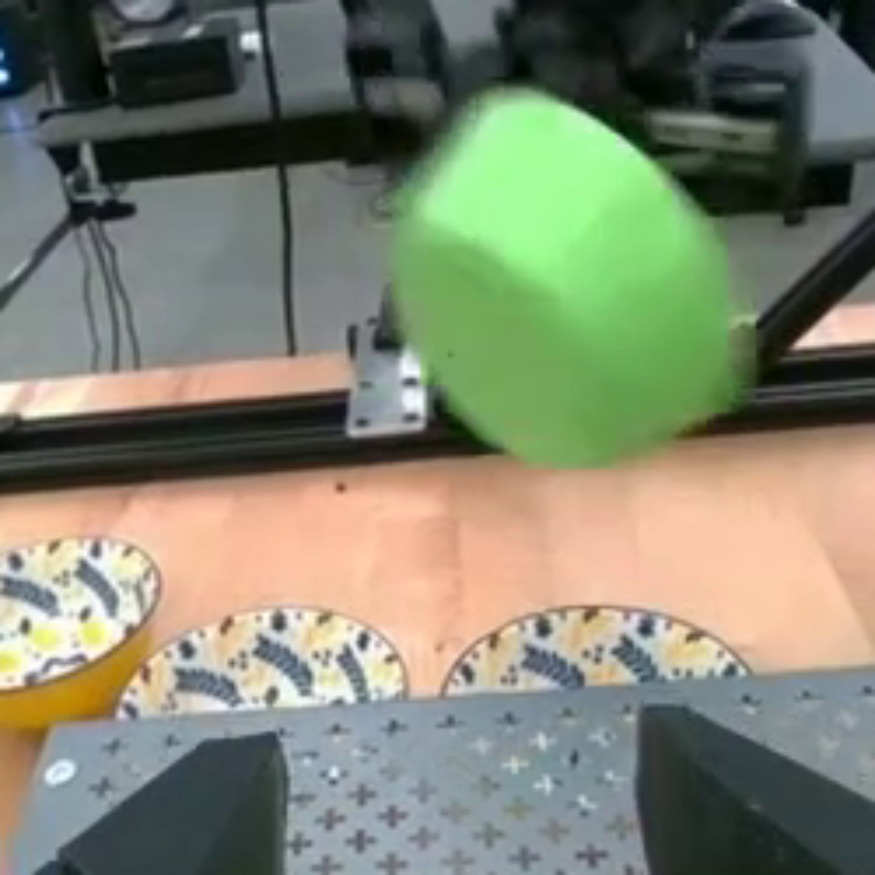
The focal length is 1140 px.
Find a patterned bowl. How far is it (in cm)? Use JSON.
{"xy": [278, 659], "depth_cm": 53.3}
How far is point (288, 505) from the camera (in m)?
0.703
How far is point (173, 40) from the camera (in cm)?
102.4
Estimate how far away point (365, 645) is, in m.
0.518
